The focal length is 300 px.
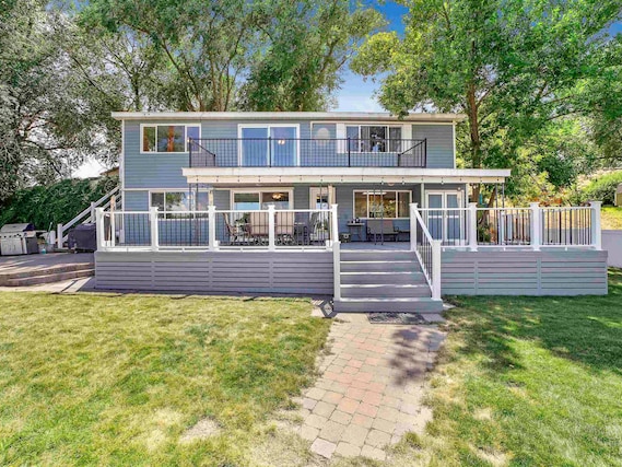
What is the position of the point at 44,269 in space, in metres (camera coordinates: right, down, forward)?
(-6.94, 0.94, 7.64)

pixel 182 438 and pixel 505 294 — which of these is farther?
pixel 505 294

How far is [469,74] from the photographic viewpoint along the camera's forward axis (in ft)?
36.6

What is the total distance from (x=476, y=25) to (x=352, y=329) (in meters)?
12.2

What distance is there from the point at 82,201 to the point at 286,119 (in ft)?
36.5

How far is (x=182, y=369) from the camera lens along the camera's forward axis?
3480 mm

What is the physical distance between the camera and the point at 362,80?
63.8 ft

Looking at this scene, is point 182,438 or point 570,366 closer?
point 182,438

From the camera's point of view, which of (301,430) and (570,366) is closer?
(301,430)

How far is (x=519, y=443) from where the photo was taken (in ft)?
7.89

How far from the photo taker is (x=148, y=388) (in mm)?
3095

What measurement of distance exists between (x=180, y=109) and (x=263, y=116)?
10494 millimetres

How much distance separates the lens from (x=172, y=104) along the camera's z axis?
19516mm

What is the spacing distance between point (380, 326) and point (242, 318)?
7.78 feet

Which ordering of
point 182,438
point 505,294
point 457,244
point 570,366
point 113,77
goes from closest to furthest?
1. point 182,438
2. point 570,366
3. point 505,294
4. point 457,244
5. point 113,77

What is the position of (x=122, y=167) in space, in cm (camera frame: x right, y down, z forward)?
(-771, -269, 1208)

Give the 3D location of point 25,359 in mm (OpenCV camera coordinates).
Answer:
(-3556, 1565, 3656)

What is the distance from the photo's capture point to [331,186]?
1100 centimetres

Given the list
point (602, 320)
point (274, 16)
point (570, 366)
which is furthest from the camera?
point (274, 16)

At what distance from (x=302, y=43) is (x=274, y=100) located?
3412 mm

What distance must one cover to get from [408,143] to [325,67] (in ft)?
32.2

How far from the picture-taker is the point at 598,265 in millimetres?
6918

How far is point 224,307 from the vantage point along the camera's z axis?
18.7ft
